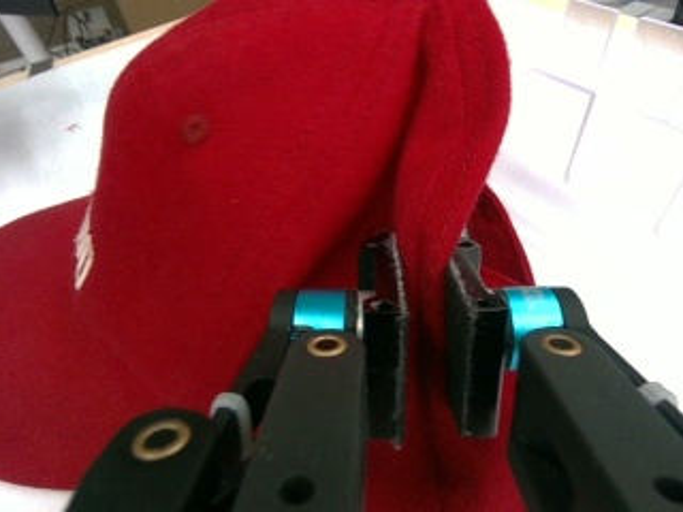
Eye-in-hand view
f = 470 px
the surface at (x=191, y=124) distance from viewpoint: 12.5 centimeters
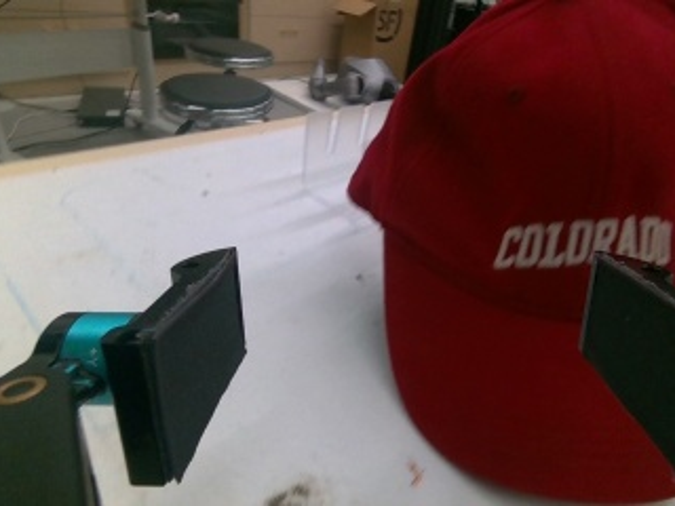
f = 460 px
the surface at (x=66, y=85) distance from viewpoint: 219.9 centimeters
